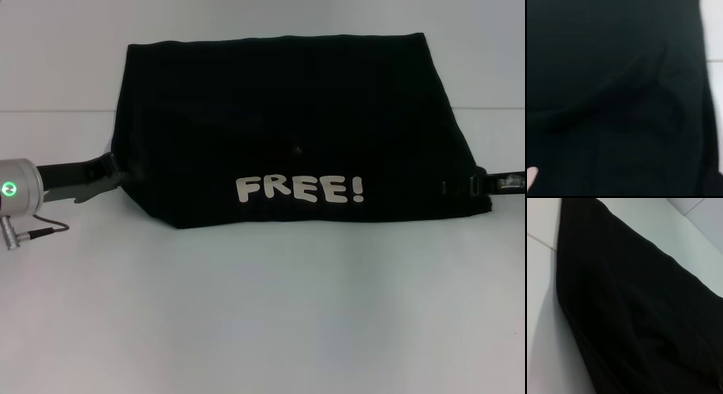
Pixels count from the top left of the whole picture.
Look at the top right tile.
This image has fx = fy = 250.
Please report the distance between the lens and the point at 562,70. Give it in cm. 30.9 centimeters
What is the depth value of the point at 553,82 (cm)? 29.8 centimeters
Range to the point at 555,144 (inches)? 9.5 inches
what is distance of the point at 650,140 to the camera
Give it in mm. 224 millimeters
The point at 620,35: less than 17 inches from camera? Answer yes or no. Yes
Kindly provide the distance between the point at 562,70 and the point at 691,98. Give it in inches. 6.3 inches
